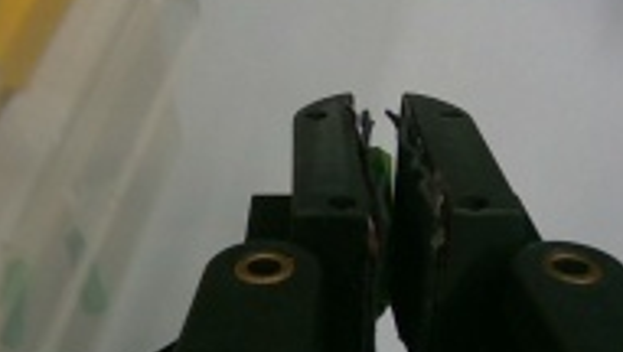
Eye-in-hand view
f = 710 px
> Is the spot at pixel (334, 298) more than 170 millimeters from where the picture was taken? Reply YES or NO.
NO.
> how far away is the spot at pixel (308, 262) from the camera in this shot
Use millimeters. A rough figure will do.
74
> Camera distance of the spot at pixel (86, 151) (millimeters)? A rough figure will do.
136
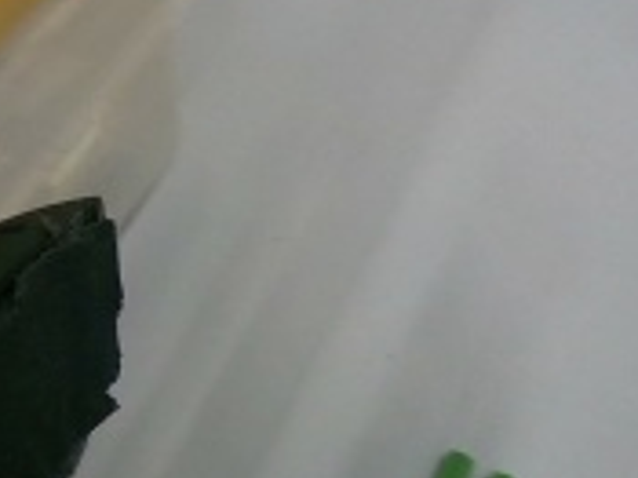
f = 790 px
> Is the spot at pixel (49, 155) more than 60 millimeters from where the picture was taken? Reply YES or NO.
YES.
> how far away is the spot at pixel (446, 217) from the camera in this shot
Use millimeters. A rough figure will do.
235
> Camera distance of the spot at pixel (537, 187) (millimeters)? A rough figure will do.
240
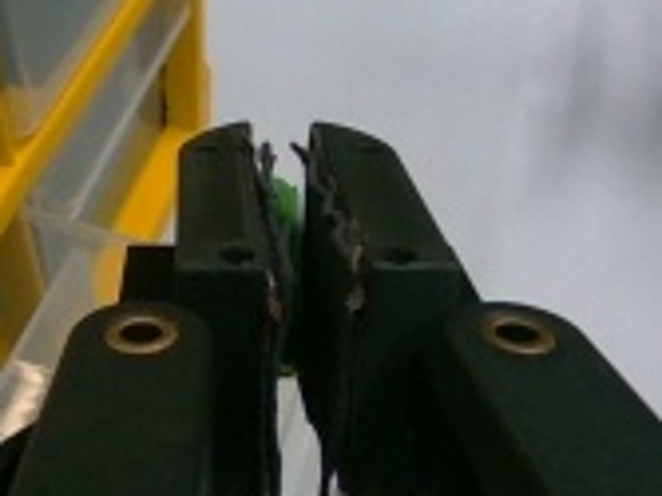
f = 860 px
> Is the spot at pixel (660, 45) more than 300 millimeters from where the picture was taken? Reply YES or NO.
YES.
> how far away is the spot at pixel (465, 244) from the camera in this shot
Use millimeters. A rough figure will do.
373
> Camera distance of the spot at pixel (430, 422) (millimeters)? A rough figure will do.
81
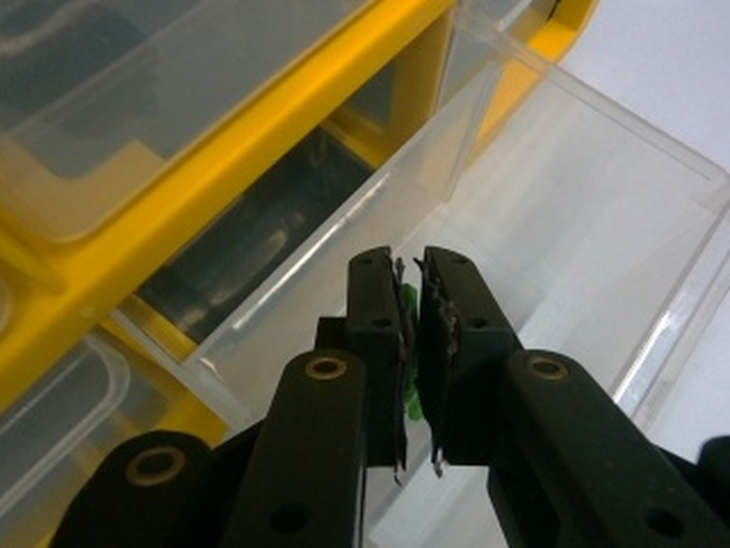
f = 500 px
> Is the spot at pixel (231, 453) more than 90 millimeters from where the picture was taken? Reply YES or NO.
NO.
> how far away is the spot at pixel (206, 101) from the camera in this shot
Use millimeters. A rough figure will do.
89
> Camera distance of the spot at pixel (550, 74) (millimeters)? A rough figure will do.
130
